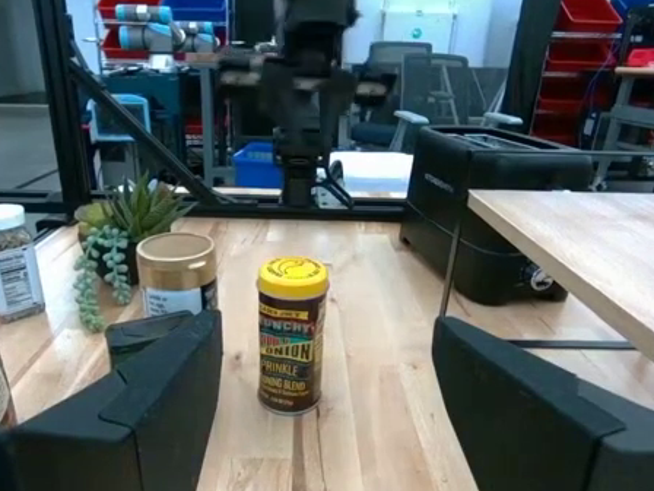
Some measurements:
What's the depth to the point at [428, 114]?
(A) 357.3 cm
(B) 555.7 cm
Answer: (A) 357.3 cm
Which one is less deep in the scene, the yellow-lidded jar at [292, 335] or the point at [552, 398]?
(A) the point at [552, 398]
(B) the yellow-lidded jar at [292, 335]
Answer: (A) the point at [552, 398]
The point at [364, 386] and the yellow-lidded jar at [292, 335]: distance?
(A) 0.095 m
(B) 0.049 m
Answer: (A) 0.095 m
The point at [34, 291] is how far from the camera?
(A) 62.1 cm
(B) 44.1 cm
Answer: (B) 44.1 cm
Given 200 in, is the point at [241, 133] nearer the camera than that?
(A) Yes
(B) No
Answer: (A) Yes
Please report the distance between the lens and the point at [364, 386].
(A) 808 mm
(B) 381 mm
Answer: (B) 381 mm
